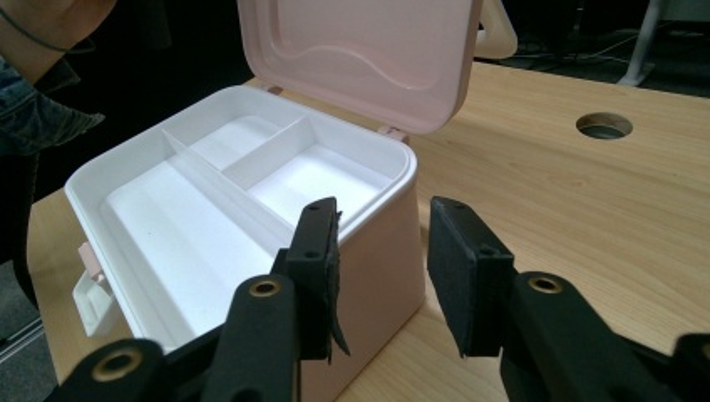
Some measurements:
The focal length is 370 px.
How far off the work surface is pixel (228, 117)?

approx. 11.1 cm

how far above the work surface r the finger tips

approx. 17.0 cm

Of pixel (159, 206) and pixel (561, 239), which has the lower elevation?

pixel (561, 239)

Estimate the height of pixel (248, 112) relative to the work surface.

approx. 11.1 cm

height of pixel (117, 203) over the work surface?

approx. 10.6 cm

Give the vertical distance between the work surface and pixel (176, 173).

approx. 10.5 cm

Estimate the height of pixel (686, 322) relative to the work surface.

approx. 0.0 cm

